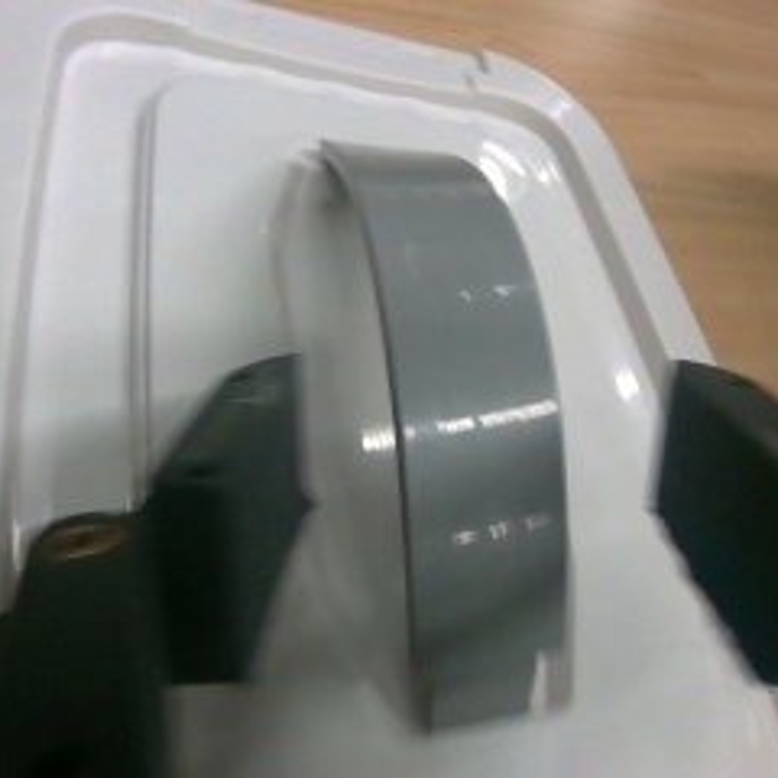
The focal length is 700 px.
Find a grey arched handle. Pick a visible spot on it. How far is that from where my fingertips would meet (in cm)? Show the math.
Where the fingertips would meet: at (482, 429), depth ≈ 11.2 cm
Grey arched handle: at (468, 429), depth ≈ 10.2 cm
Forward = object depth - fingertip depth = 10.2 - 11.2 = -1.0 cm
Right of the fingertips ≈ -0.3 cm
Down from the fingertips ≈ -0.1 cm
Distance = √(forward² + right² + down²) = √((-1.0)² + (-0.3)² + (-0.1)²) = 1.0 cm
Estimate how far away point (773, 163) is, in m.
0.28
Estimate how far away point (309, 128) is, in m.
0.18
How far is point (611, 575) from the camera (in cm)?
14.8
